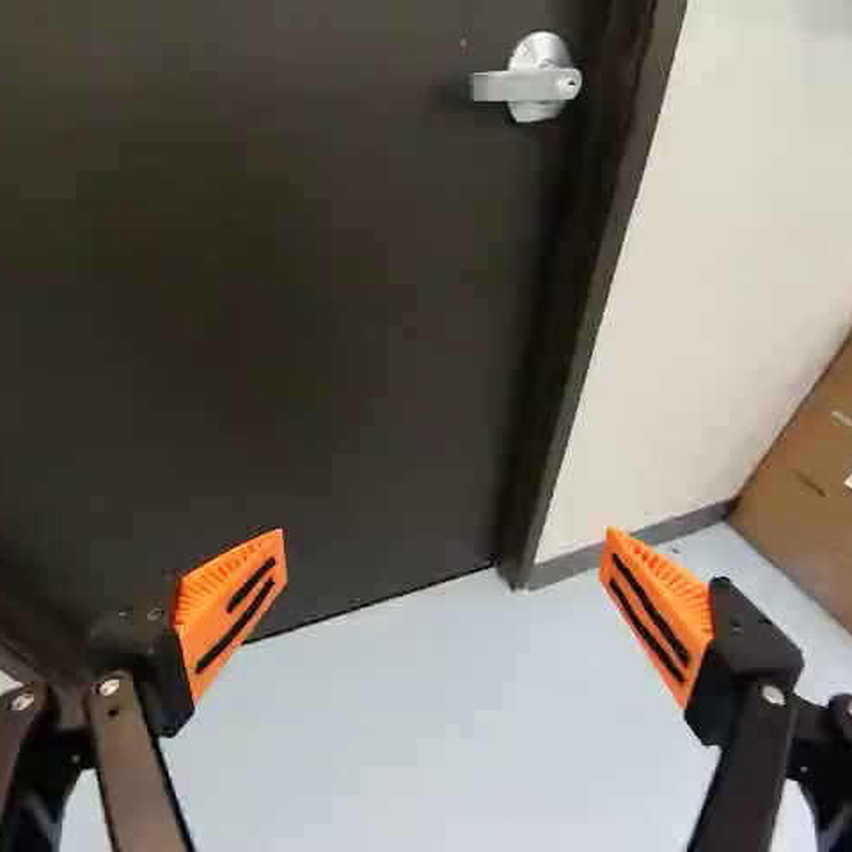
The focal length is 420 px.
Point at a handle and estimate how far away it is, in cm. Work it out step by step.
Pixel: (533, 80)
Opposite edges: (509, 58), (551, 118)
Span in pixels = √((551 − 509)² + (118 − 58)²) = 73 px
True span ≈ 7.8 cm
Distance from the camera = focal length × true span / span in pixels = 420 × 7.8 / 73 = 44.9 cm
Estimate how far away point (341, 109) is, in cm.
44.0
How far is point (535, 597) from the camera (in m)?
1.069
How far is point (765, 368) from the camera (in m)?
0.847
